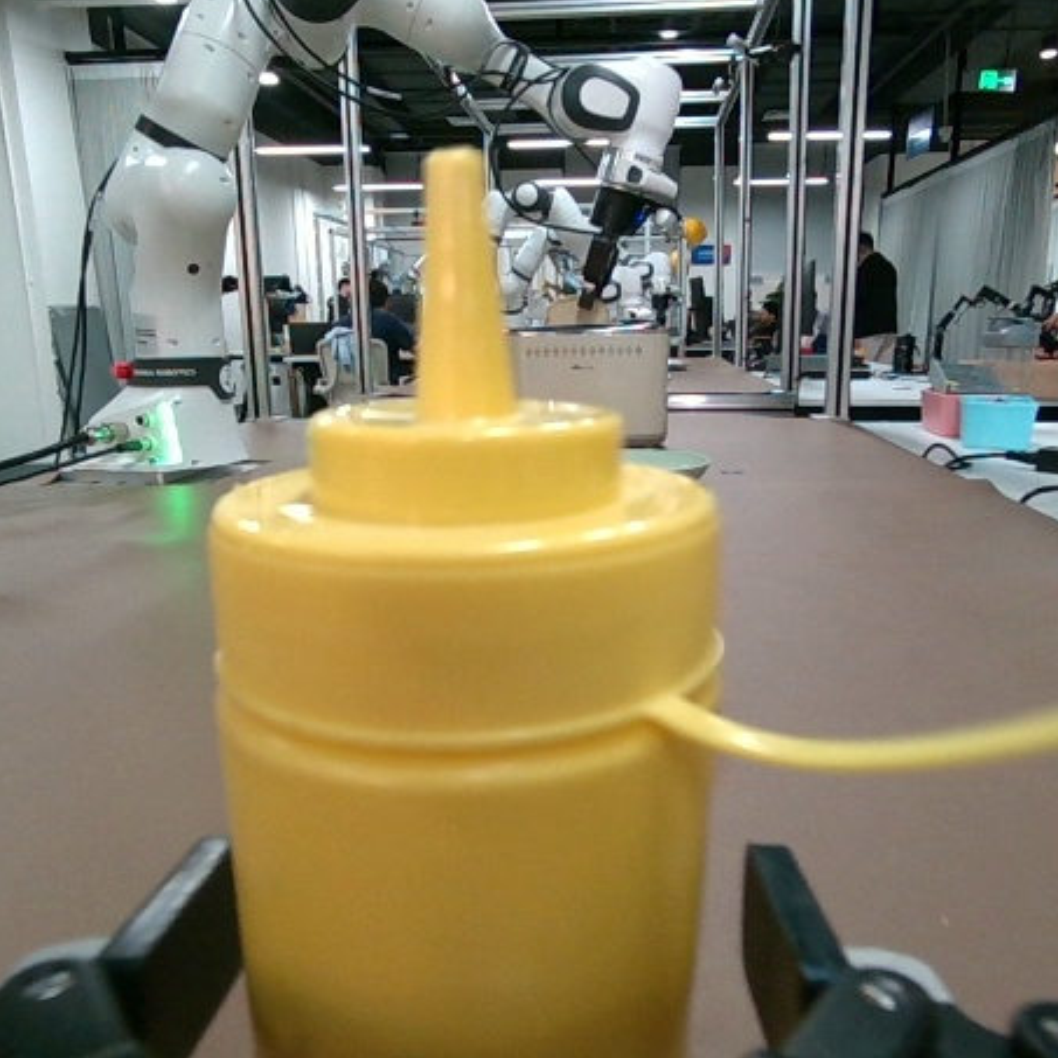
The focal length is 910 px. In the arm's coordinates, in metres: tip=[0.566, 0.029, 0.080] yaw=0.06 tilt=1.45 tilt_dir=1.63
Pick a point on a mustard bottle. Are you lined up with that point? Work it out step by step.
Mustard bottle: at (461, 746)
Where the gripper would land if lowered vertically: below the image
Offset right in the image ≈ 0.002 m
Offset up in the image ≈ -0.067 m, after correcting for the viewing angle (in raw pixels, the point is above the landing spot)
Image right, in the arm's axes = (cos(yaw), sin(yaw)) = (cos(0.06), sin(0.06)) = (0.998, 0.060)
Image up, in the arm's axes = (-sin(yaw), cos(yaw)) = (-0.060, 0.998)
Move = offset right * image right + offset up * image up = 0.002 * (0.998, 0.060) + (-0.067) * (-0.060, 0.998) = (0.006, -0.067) m
Goal = tip + move = (0.566, 0.029) + (0.006, -0.067) = (0.572, -0.038) m
Length of the move = sqrt(0.006^2 + (-0.067)^2) = 0.067 m
Lined up (within 0.02 m)? 0.067 >= 0.02, so no
